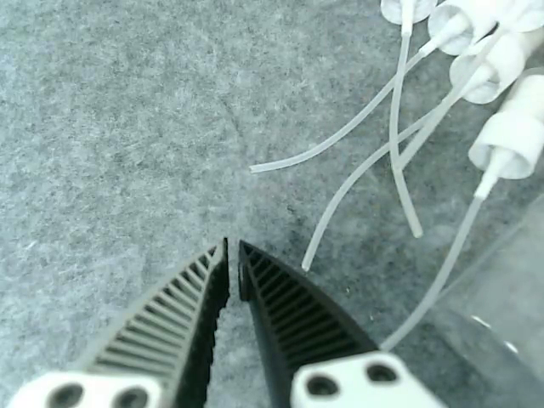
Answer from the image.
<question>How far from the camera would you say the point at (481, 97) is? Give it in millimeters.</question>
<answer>It's about 177 mm away.</answer>
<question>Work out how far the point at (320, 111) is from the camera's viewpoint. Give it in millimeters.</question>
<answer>Maybe 186 mm.</answer>
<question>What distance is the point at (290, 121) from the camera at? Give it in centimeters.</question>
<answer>Somewhere near 18.6 cm.</answer>
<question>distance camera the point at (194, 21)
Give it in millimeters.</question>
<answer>The point at (194, 21) sits about 201 mm away.</answer>
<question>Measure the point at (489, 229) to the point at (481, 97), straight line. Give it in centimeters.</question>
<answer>roughly 6.1 cm</answer>
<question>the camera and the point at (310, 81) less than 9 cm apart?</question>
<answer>No.</answer>
